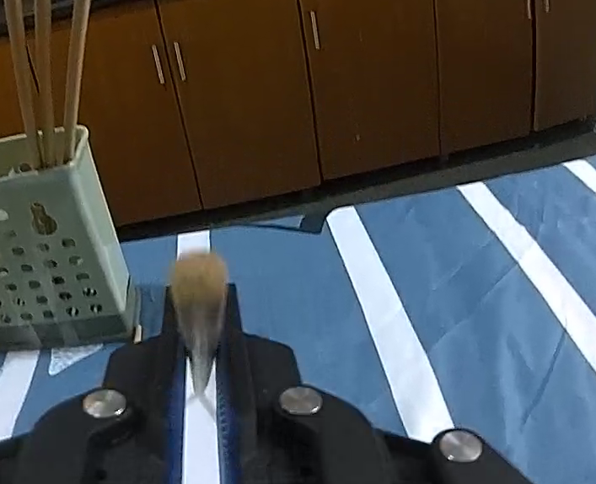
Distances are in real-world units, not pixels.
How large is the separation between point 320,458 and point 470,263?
35.2 cm

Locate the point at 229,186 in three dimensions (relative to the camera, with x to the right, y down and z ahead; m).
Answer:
(-0.210, -0.170, 1.585)

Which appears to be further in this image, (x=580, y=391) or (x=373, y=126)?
(x=373, y=126)

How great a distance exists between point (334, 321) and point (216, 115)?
3.893ft

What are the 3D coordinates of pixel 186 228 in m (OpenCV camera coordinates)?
(-0.357, -0.041, 1.643)

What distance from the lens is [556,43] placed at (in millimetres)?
1553

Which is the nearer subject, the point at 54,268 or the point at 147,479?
the point at 147,479

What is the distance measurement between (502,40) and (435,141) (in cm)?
40.7

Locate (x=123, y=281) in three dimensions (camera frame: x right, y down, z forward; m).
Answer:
(-0.124, 0.030, 0.358)

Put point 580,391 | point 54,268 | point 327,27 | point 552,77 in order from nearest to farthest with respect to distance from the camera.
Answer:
point 580,391 → point 54,268 → point 327,27 → point 552,77

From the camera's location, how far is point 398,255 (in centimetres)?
41.1

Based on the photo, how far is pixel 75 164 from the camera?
0.276 meters

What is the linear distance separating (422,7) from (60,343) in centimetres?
140.5

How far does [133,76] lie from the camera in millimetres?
1318

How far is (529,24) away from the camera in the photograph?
1.494m

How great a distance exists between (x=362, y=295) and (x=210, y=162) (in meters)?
1.218

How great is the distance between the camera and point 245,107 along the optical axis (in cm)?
144.6

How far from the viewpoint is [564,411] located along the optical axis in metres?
0.269

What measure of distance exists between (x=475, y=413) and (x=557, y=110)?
1758mm

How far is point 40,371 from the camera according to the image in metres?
0.333

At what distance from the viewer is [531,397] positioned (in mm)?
282

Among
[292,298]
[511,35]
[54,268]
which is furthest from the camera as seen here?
[511,35]
